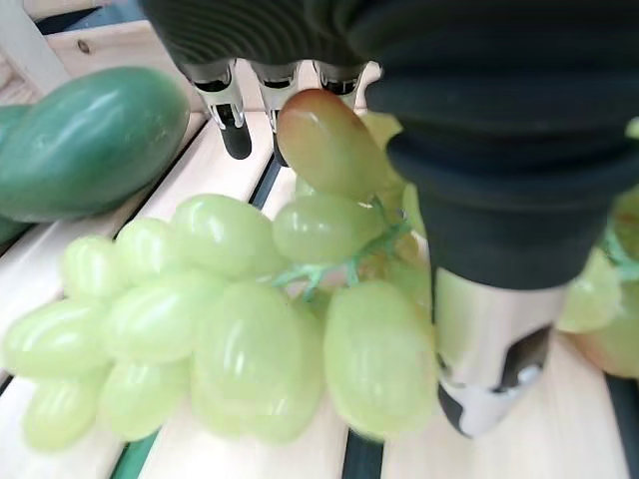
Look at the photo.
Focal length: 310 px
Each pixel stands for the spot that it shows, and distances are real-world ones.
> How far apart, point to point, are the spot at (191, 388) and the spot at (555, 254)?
0.107 m or so.
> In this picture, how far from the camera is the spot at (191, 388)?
Its depth is about 0.104 m.
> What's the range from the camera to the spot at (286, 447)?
Roughly 0.097 m from the viewpoint.
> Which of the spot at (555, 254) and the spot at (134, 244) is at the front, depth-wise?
It looks like the spot at (555, 254) is nearer.
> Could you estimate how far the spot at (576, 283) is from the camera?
Roughly 0.074 m from the viewpoint.
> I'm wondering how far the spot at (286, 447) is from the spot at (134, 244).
Around 0.082 m, point to point.
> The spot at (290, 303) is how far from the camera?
I'd estimate 0.090 m.
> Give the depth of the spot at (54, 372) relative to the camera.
Its depth is about 0.098 m.
